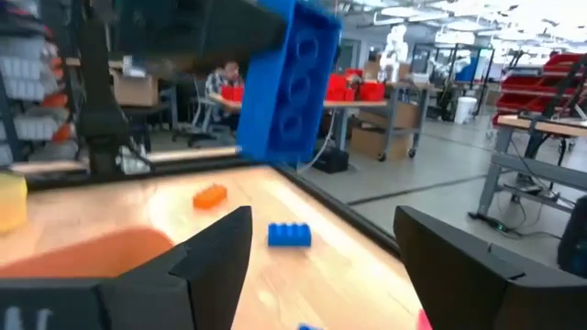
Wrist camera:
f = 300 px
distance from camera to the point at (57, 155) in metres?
Looks like 2.44 metres.
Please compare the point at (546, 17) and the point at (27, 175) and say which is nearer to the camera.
Looks like the point at (27, 175).
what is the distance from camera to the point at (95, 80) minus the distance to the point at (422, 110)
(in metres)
I'd say -3.21 metres.
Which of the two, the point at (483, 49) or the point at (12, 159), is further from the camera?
The point at (483, 49), I'd say.
